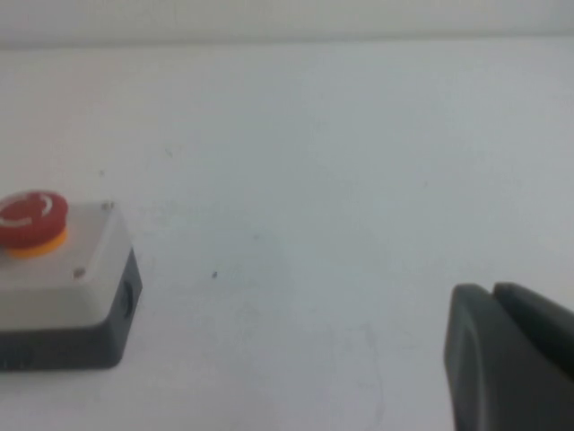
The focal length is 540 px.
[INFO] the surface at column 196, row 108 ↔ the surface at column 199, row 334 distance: 32.1 centimetres
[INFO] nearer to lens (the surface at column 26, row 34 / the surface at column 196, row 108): the surface at column 196, row 108
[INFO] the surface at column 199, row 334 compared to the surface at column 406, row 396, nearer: the surface at column 406, row 396
